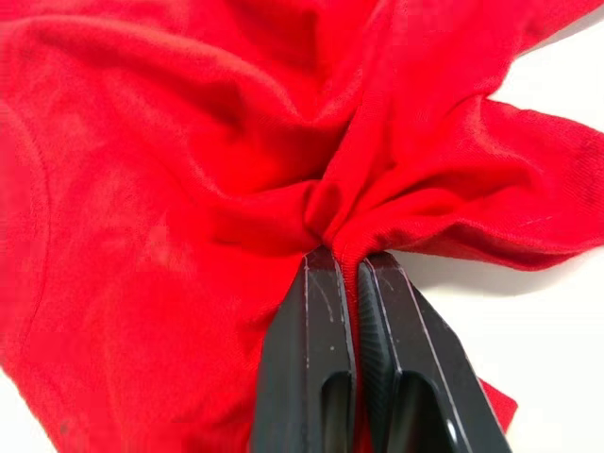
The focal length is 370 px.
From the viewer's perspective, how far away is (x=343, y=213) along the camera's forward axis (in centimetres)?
8.8

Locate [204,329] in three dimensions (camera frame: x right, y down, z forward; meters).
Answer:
(-0.024, 0.026, 0.091)

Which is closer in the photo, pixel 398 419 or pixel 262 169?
pixel 398 419

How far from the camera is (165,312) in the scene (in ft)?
0.311

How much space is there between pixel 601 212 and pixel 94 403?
131 mm

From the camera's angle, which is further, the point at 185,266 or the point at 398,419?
the point at 185,266

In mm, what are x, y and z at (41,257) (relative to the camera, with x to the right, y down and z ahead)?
(-82, 10, 115)

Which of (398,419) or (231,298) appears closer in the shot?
(398,419)

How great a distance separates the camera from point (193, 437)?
8.1 cm

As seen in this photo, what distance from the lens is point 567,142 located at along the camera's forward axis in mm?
92

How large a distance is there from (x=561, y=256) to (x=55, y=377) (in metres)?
0.135

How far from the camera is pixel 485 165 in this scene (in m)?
0.087

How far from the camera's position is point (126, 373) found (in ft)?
0.296

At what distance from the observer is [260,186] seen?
0.103m

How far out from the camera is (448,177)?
0.088 meters

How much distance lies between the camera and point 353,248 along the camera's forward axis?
0.266 ft

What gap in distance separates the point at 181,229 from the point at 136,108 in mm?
42

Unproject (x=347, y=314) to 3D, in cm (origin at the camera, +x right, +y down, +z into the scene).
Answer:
(0.8, 1.6, 6.5)

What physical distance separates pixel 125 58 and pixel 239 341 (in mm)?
92
